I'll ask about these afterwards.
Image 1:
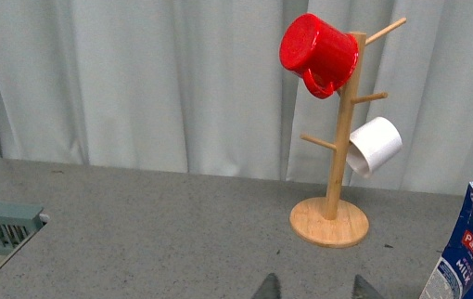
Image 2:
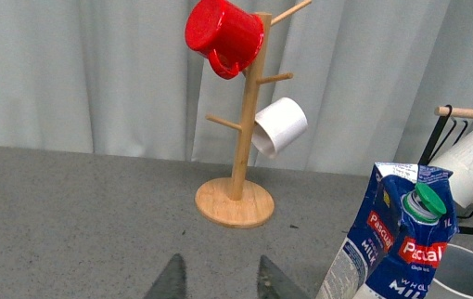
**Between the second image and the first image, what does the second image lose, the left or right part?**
left

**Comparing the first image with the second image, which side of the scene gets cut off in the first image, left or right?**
right

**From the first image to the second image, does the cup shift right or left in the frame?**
left

